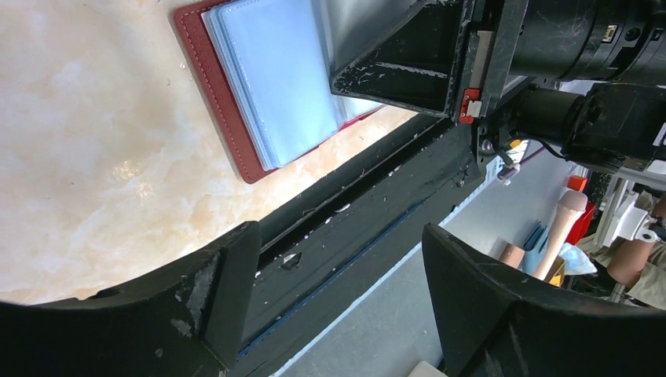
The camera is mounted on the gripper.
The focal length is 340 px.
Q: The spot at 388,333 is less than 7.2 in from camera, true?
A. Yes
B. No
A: B
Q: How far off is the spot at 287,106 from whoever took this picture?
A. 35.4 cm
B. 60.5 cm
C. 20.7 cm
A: C
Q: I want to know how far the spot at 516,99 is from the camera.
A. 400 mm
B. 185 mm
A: A
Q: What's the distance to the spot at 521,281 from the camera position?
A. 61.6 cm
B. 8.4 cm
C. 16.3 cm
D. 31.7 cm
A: B
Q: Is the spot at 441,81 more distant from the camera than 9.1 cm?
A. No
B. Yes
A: B
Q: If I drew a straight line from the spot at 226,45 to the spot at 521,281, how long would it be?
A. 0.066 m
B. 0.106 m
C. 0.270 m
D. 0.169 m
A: D
